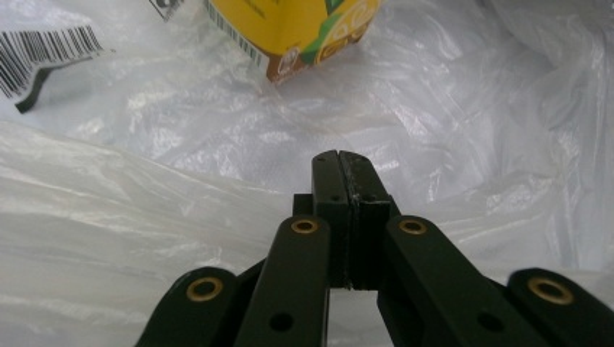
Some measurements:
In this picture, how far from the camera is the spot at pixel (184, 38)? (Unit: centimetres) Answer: 12.0 cm
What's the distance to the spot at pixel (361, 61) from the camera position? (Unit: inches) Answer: 5.6 in
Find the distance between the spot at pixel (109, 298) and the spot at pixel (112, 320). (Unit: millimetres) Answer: 6 mm
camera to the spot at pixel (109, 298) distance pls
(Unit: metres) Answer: 0.084 m
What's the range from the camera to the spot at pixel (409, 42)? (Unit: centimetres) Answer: 15.4 cm
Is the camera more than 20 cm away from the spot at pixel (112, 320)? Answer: No
